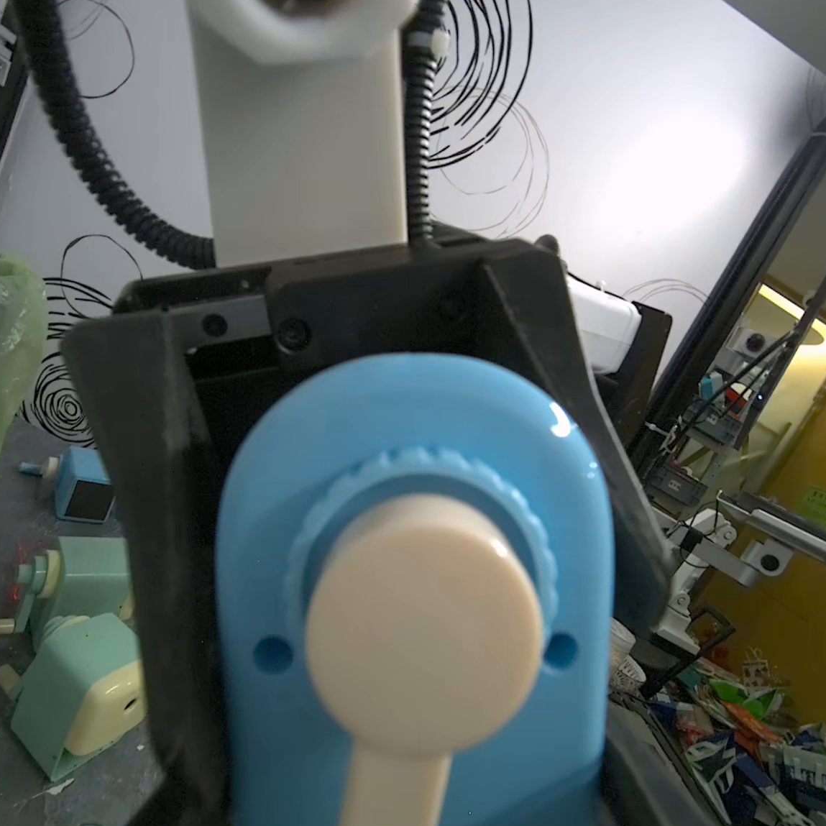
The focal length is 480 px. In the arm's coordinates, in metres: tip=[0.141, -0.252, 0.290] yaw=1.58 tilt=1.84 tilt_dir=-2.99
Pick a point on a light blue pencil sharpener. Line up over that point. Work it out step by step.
Light blue pencil sharpener: at (413, 548)
Going straight down, the gripper lands at: (412, 704)
Offset right in the image ≈ -0.020 m
Offset up in the image ≈ -0.033 m, ignoring height (the point only appears above the landing spot because of the viewpoint)
Image right, in the arm's axes = (cos(yaw), sin(yaw)) = (cos(1.58), sin(1.58)) = (-0.009, 1.000)
Image up, in the arm's axes = (-sin(yaw), cos(yaw)) = (-1.000, -0.009)
Move = offset right × image right + offset up × image up = -0.020 × (-0.009, 1.000) + (-0.033) × (-1.000, -0.009) = (0.033, -0.020) m
New position = tip + move = (0.141, -0.252) + (0.033, -0.020) = (0.174, -0.272) m
Length of the move = √(0.033² + (-0.020)²) = 0.039 m
Lined up to begin with (within 0.02 m)? 0.039 ≥ 0.02, so no
